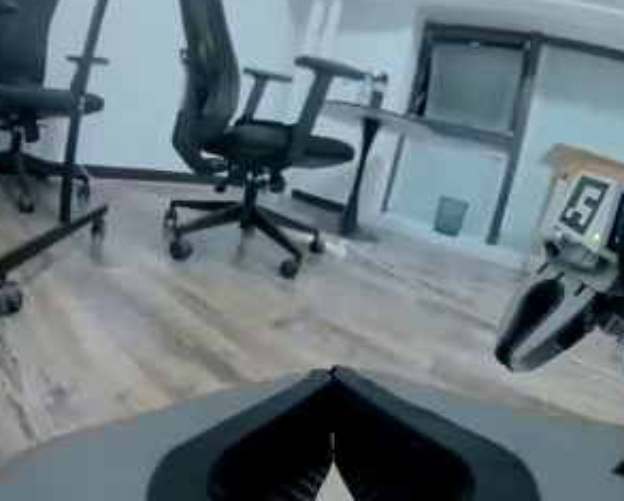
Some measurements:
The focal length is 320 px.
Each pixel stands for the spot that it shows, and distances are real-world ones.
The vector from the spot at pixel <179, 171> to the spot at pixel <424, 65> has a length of 2.032 m.
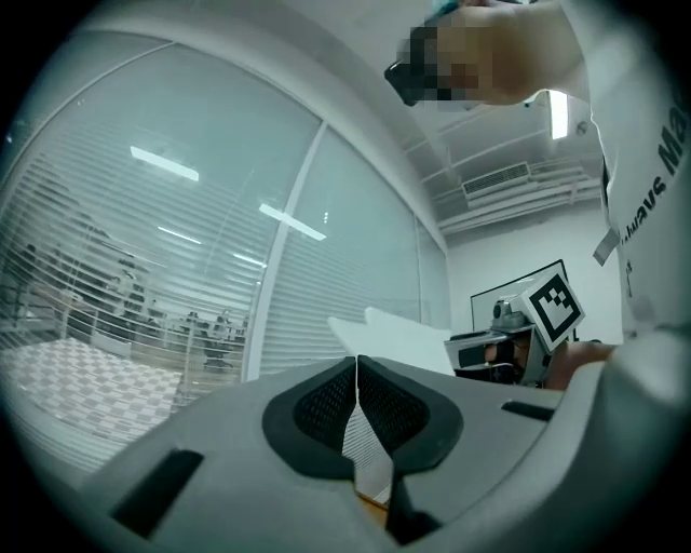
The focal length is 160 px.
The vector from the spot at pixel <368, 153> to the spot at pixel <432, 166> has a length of 1.397 m.
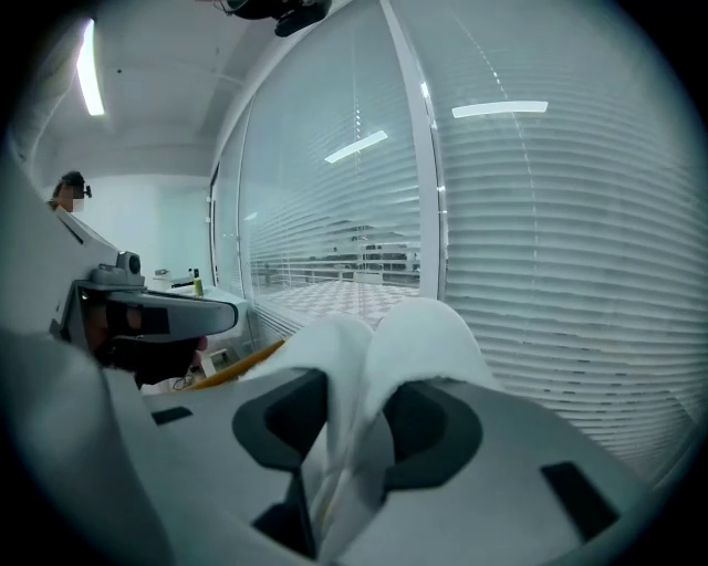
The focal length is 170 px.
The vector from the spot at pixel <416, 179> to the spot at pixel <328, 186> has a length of 0.244 m.
